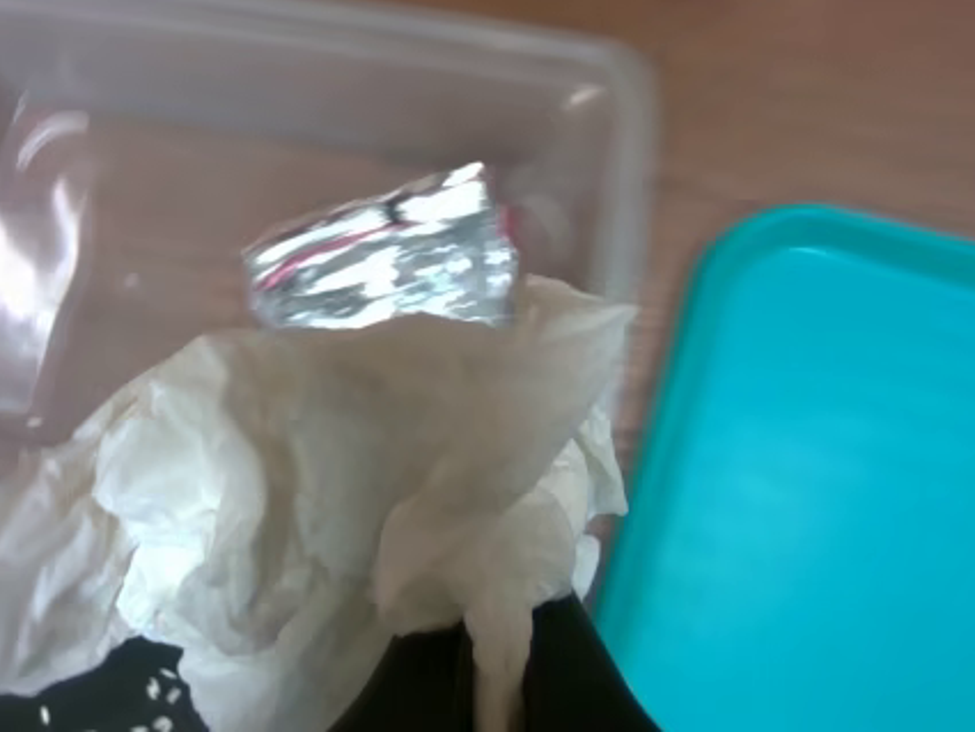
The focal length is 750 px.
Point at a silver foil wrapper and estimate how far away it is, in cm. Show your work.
Pixel: (407, 251)
Endpoints: (246, 250), (510, 242)
Size in the image = √((510 − 246)² + (250 − 242)²) = 264 px
Actual size ≈ 10.9 cm
Distance = focal length × actual size / size in the image = 750 × 10.9 / 264 = 31.0 cm
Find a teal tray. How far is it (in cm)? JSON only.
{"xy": [921, 551], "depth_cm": 29.4}
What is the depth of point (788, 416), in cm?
31.0
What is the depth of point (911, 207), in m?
0.33
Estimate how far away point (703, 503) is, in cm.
30.6
